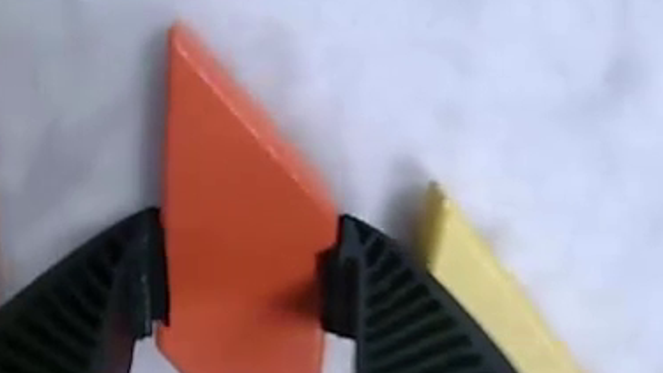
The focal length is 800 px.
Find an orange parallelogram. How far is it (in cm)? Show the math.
Pixel: (250, 216)
Opposite edges: (168, 256), (315, 262)
Size in the image = √((315 − 168)² + (262 − 256)²) = 147 px
Real size ≈ 2.2 cm
Distance from the camera = focal length × real size / size in the image = 800 × 2.2 / 147 = 12.0 cm
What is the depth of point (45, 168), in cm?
12.6
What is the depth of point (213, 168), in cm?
11.9
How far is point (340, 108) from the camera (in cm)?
11.9
